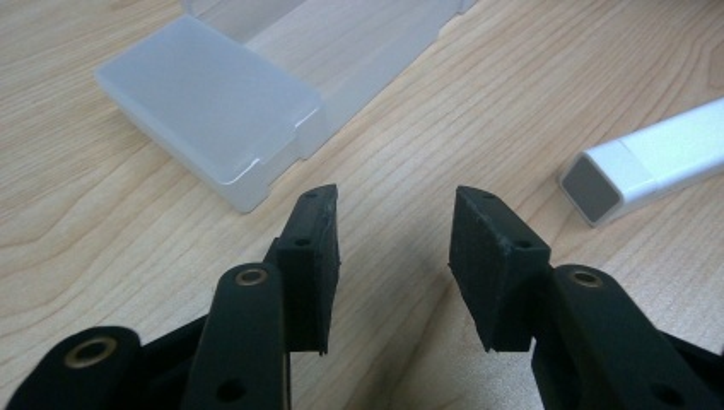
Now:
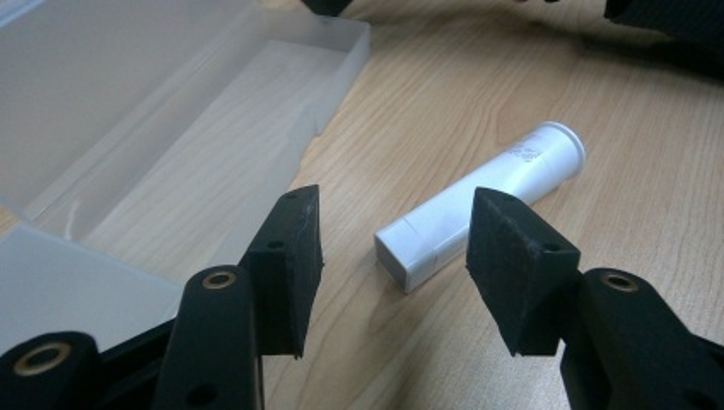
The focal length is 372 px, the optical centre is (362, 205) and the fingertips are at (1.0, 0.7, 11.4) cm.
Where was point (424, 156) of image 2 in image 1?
[616, 86]
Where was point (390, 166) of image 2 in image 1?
[575, 90]
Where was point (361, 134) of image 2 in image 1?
[540, 50]
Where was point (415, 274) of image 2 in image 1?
[630, 201]
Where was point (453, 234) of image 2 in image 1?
[682, 167]
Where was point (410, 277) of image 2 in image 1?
[622, 204]
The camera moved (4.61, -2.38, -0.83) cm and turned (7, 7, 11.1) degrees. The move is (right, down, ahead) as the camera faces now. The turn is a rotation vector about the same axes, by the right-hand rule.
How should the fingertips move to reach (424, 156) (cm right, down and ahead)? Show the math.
In image 1: (616, 86)
Lens distortion: small
Without the rotation = (616, 86) rotated by (-7, -7, -11.1) degrees = (527, 103)
Parallax in x = 527 - 424 = 103 px
Pixels from centre = 527 - 362 = 165 px
Depth = (focal length × move right - pixels from centre × move ahead) / parallax = (372 × 4.61 - 165 × (-0.83)) / 103 = (1714.92 - (-136.95)) / 103 = 1851.87 / 103 = 18.0 cm
Right of the camera = (x - centre x) × depth / focal length = (424 - 362) × 18.0 / 372 = 3.0 cm
Down from the camera = (y - centre y) × depth / focal length = (156 - 205) × 18.0 / 372 = -2.4 cm
From the fingertips = (right, down, depth) - fingertips = (3.0, -2.4, 18.0) - (1.0, 0.7, 11.4) = (2.0, -3.1, 6.6) cm
Between the fingers? no
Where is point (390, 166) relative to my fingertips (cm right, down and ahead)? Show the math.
In image 1: (575, 90)
Lens distortion: small
Without the rotation = (575, 90) rotated by (-7, -7, -11.1) degrees = (494, 112)
Parallax in x = 494 - 390 = 104 px
Pixels from centre = 494 - 362 = 132 px
Depth = (focal length × move right - pixels from centre × move ahead) / parallax = (372 × 4.61 - 132 × (-0.83)) / 104 = (1714.92 - (-109.56)) / 104 = 1824.48 / 104 = 17.5 cm
Right of the camera = (x - centre x) × depth / focal length = (390 - 362) × 17.5 / 372 = 1.3 cm
Down from the camera = (y - centre y) × depth / focal length = (166 - 205) × 17.5 / 372 = -1.8 cm
From the fingertips = (right, down, depth) - fingertips = (1.3, -1.8, 17.5) - (1.0, 0.7, 11.4) = (0.3, -2.5, 6.1) cm
Between the fingers? no
